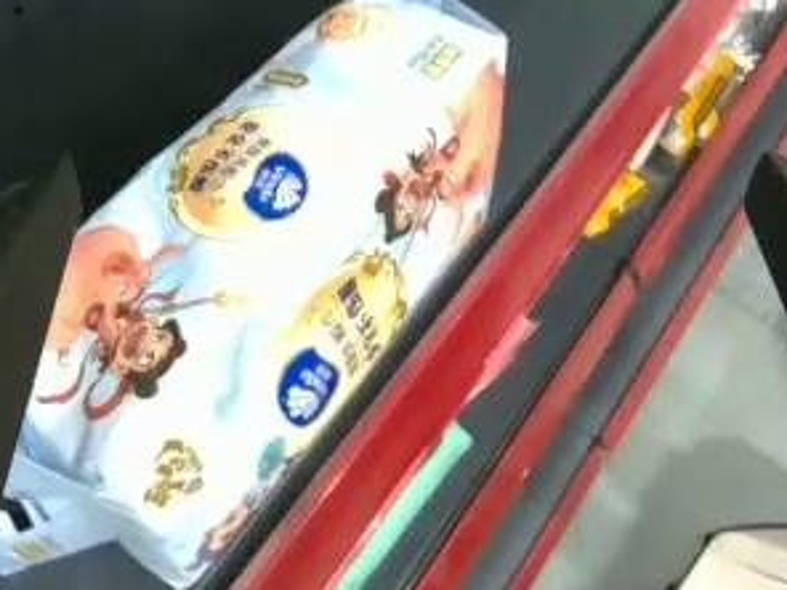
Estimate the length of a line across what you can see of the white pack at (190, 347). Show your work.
Actual size ≈ 26.2 cm
Endpoints: (19, 570), (457, 1)
Size in the image = sqrt((457 - 19)^2 + (570 - 1)^2) = 718 px
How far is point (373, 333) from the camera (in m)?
0.321
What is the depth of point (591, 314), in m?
0.827
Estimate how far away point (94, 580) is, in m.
0.312
